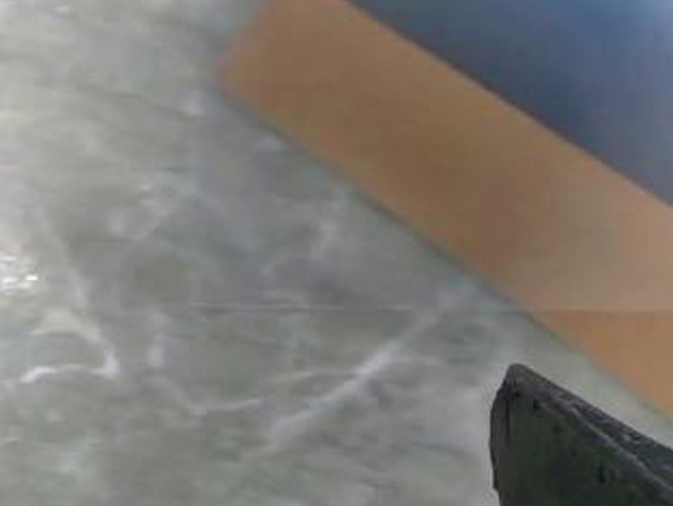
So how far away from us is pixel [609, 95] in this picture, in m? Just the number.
0.229
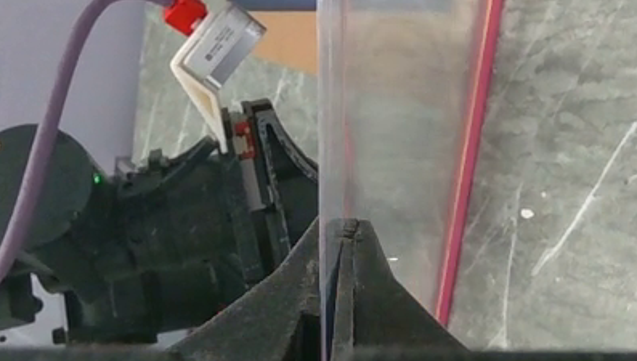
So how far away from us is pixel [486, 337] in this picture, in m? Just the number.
0.401
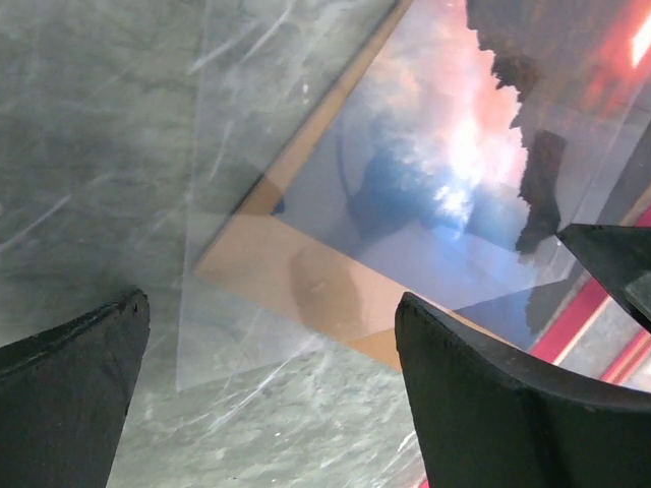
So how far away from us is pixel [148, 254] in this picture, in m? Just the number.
0.139
